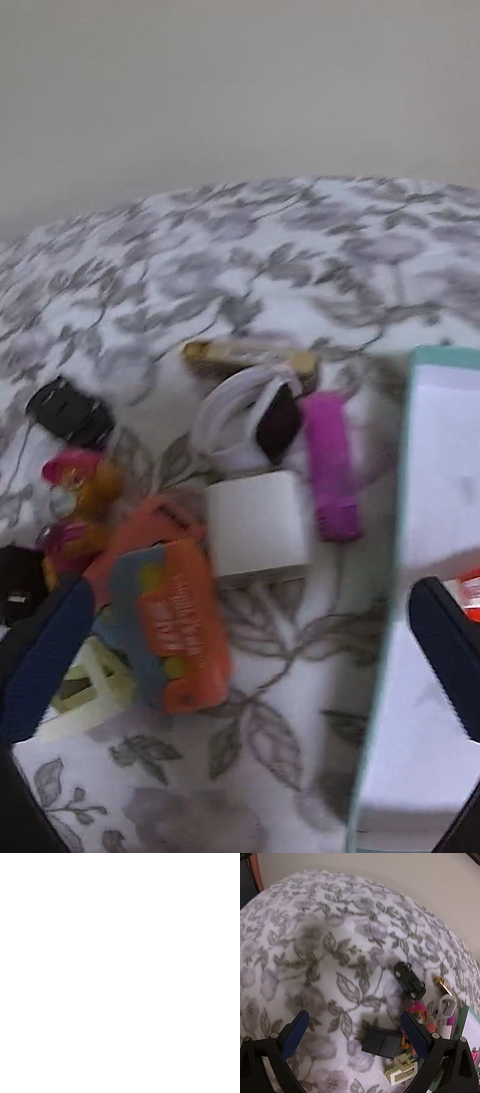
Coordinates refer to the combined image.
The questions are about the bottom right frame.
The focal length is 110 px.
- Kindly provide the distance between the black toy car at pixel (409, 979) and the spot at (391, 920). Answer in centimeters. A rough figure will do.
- Roughly 17cm.
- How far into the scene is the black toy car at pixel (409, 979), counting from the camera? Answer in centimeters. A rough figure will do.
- Maybe 18cm.
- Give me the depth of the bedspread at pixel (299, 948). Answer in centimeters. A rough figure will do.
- About 20cm from the camera.
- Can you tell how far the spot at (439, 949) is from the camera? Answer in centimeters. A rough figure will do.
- Around 26cm.
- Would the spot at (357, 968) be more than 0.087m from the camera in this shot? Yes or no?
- Yes.
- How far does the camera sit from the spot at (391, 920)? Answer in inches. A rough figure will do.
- The camera is 10in from the spot at (391, 920).
